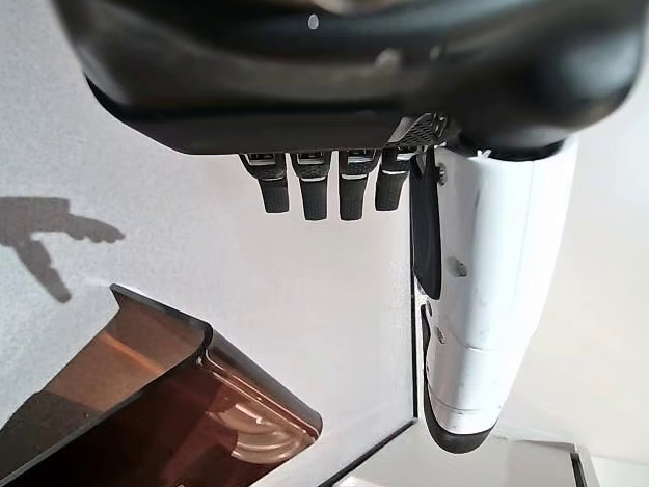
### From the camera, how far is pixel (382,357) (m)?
1.39

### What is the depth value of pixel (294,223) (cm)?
99

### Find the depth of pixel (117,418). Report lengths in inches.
15

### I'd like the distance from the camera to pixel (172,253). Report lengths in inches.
27

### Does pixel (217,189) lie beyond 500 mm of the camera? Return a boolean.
true

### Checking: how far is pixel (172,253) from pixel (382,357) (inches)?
39

